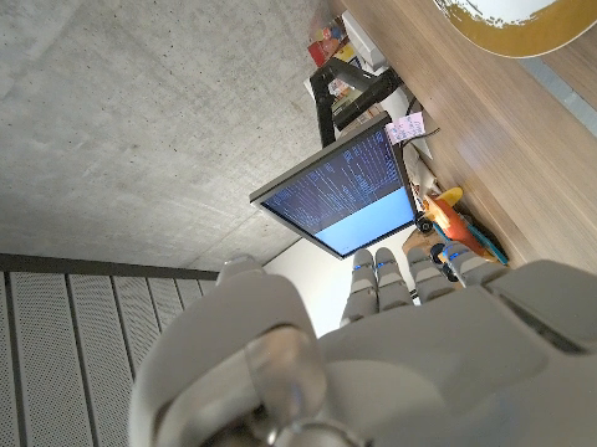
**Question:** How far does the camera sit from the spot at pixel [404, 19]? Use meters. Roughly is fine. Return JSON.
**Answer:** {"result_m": 0.40}

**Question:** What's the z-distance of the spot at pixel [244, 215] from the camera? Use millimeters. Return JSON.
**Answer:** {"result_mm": 1849}

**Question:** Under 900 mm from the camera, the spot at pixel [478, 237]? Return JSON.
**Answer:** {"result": true}

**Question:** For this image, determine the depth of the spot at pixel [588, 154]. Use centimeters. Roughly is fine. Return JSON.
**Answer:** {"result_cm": 21}

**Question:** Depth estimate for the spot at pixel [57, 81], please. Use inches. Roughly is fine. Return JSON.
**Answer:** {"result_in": 36}

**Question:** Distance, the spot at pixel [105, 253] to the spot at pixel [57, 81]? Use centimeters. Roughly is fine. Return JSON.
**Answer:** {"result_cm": 92}

